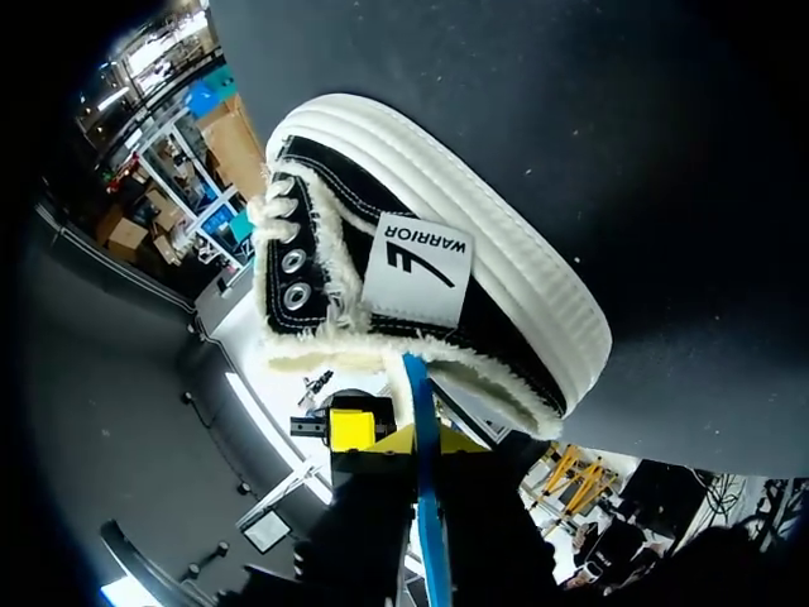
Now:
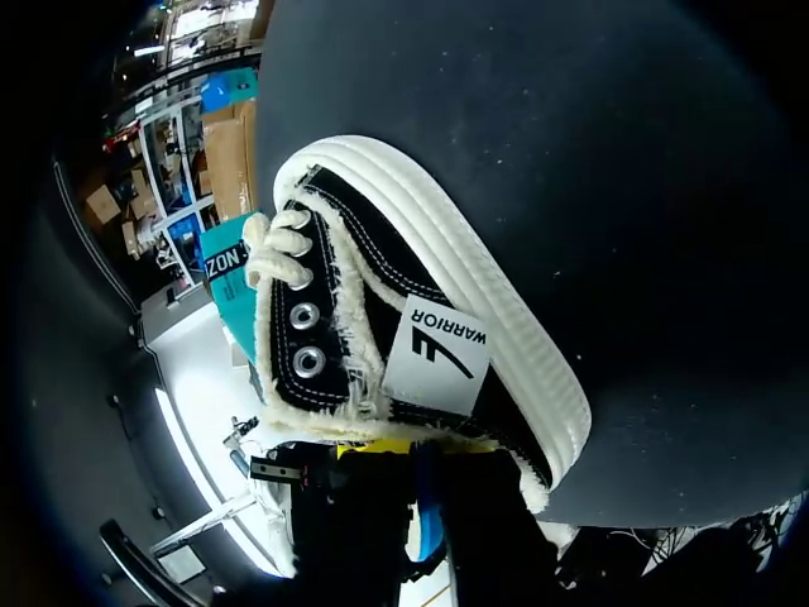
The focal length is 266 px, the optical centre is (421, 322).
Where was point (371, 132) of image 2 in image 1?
[335, 87]
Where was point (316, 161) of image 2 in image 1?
[289, 132]
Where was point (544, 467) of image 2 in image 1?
[552, 388]
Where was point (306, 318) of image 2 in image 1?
[295, 262]
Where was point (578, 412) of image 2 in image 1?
[589, 324]
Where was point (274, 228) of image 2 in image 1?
[269, 200]
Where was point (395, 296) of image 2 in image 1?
[371, 226]
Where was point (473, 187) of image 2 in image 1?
[430, 107]
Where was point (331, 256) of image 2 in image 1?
[311, 205]
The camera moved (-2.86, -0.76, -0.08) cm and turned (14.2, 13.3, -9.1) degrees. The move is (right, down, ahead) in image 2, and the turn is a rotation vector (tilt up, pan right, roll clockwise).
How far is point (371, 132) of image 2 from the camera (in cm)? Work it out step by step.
In image 1: (335, 87)
Lens distortion: too large to triangulate
Depth ≈ 12.9 cm
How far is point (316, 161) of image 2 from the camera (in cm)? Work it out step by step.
In image 1: (289, 132)
Lens distortion: too large to triangulate
Depth ≈ 11.6 cm
